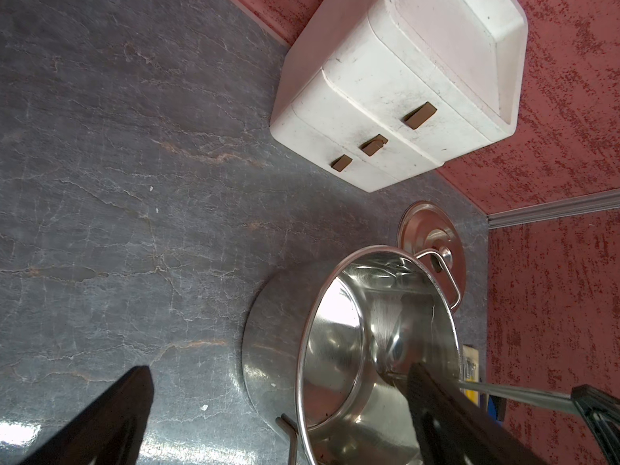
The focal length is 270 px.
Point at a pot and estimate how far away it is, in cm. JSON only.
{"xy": [344, 320], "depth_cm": 48.5}
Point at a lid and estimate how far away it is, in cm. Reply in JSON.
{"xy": [426, 228], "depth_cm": 64.3}
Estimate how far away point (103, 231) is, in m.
0.328
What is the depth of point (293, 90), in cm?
42.0
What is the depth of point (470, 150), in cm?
40.7
